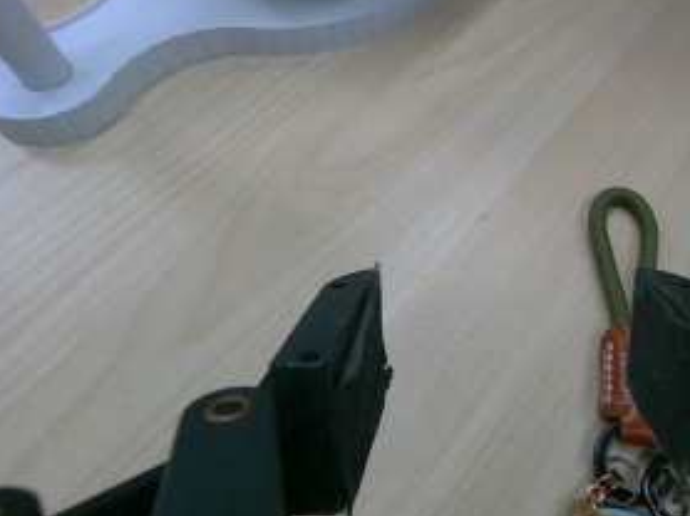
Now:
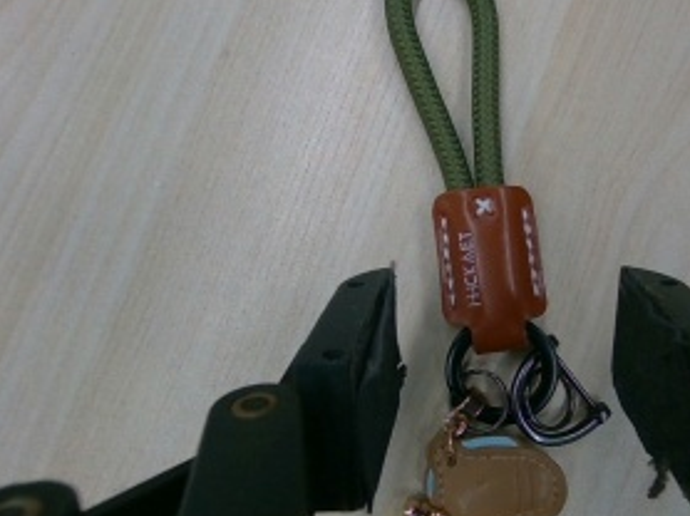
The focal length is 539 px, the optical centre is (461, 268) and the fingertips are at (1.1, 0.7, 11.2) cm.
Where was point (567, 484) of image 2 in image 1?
out of view
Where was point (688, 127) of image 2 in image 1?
out of view
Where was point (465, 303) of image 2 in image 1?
[618, 402]
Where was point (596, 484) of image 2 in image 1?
out of view
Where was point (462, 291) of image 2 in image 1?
[618, 393]
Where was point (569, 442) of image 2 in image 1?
out of view
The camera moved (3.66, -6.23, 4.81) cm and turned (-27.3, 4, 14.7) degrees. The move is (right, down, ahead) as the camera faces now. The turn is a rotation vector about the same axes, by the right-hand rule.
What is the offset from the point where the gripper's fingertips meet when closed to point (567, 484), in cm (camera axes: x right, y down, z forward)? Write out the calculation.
In image 1: out of view, so can't triangulate
Depth by eye ≈ 12.9 cm
Right of the camera = (x - centre x) · depth / focal length = (567 - 461) · 12.9 / 539 = 2.5 cm
Down from the camera = (y - centre y) · depth / focal length = (484 - 268) · 12.9 / 539 = 5.2 cm
From the fingertips = (right, down, depth) - fingertips = (2.5, 5.2, 12.9) - (1.1, 0.7, 11.2) = (1.4, 4.5, 1.7) cm
Is that point where the fingertips would close? no
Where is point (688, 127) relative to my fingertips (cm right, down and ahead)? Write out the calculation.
In image 1: out of view, so can't triangulate
Depth by eye ≈ 14.2 cm
Right of the camera = (x - centre x) · depth / focal length = (688 - 461) · 14.2 / 539 = 6.0 cm
Down from the camera = (y - centre y) · depth / focal length = (127 - 268) · 14.2 / 539 = -3.7 cm
From the fingertips = (right, down, depth) - fingertips = (6.0, -3.7, 14.2) - (1.1, 0.7, 11.2) = (4.9, -4.4, 3.0) cm
Is that point where the fingertips would close? no
